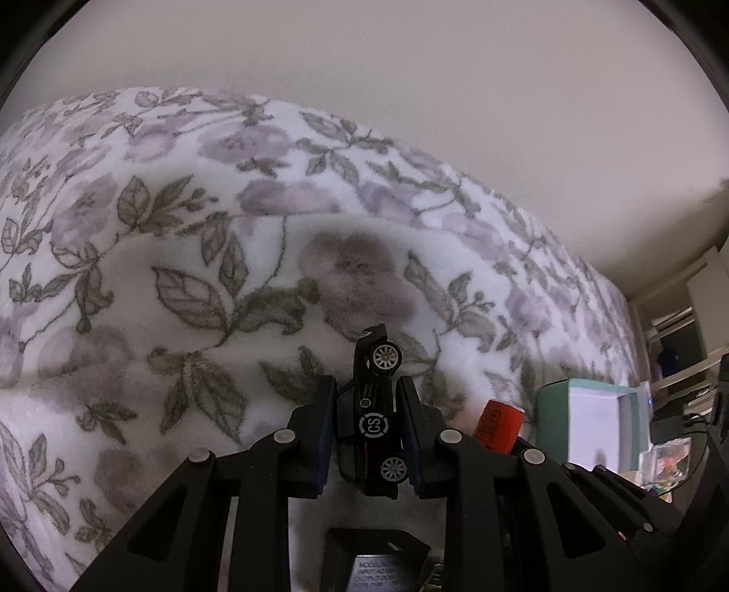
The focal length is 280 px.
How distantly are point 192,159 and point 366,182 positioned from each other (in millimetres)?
135

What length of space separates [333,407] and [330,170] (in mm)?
169

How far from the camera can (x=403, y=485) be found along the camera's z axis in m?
0.125

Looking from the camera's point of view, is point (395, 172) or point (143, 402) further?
point (395, 172)

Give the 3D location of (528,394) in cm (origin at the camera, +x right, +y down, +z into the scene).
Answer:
(12.5, 6.1, 17.9)

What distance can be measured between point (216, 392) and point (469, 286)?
0.570 feet

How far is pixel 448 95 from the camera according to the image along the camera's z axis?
205 millimetres

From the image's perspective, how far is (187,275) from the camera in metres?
0.124

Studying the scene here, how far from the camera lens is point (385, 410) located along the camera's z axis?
10.1 cm

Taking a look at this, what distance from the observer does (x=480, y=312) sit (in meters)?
0.187

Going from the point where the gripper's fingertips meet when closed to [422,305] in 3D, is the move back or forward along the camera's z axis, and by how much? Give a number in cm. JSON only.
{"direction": "forward", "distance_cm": 3.9}

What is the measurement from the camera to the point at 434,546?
11.4 centimetres

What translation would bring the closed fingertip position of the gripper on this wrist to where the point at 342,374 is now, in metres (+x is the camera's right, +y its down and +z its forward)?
(-0.010, -0.004, 0.006)

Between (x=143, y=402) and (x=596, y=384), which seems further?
(x=596, y=384)

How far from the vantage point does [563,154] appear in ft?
0.741

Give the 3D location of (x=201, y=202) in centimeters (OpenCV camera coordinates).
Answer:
(-10.1, -6.9, 14.4)

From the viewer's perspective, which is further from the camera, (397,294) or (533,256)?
(533,256)

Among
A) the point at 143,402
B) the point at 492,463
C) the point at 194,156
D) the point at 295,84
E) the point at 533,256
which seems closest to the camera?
the point at 492,463

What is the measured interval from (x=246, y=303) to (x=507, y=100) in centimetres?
30.0

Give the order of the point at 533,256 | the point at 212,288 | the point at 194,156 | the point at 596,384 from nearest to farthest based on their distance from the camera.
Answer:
the point at 212,288
the point at 194,156
the point at 596,384
the point at 533,256

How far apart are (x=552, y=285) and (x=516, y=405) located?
15.5cm

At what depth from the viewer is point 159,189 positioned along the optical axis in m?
0.136

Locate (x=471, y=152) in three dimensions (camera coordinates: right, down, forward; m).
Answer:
(0.119, -0.177, 0.256)

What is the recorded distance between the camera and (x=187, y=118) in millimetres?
167

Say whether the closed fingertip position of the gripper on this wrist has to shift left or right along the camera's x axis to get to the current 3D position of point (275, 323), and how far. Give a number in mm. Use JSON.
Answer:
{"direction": "left", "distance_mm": 43}

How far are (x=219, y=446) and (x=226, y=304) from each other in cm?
6.8

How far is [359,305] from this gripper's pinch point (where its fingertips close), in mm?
45
